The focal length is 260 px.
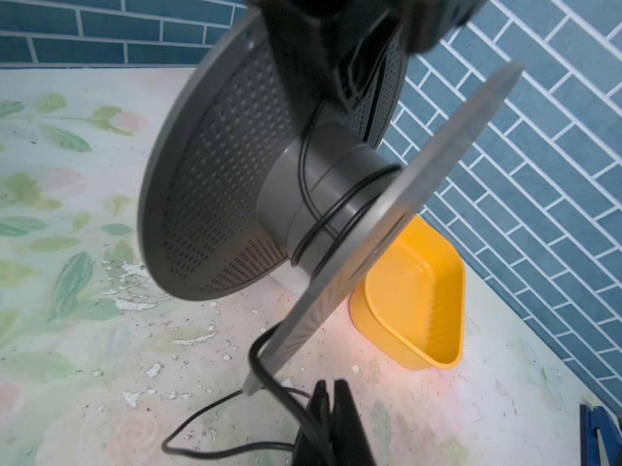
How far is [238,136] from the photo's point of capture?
108mm

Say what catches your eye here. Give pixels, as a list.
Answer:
- black cable (303,173)

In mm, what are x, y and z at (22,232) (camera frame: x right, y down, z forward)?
(-277, 0, 274)

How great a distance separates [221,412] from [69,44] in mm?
557

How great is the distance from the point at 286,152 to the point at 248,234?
0.171 ft

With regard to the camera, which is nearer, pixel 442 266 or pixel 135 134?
pixel 135 134

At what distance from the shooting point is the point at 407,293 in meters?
0.446

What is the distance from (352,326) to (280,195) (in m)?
0.278

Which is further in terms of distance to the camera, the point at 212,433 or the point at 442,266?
the point at 442,266

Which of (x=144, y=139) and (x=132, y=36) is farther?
(x=132, y=36)

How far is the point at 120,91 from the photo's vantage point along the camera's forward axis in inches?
16.95

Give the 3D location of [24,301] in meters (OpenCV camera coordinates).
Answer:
(-0.249, 0.056, 0.245)

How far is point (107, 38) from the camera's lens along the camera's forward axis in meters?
0.475

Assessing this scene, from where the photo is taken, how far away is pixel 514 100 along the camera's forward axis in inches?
18.19

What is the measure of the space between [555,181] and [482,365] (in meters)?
0.347

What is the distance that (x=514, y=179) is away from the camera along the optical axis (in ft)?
1.649

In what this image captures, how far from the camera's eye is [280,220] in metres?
0.143

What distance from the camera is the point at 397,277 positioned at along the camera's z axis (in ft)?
1.497
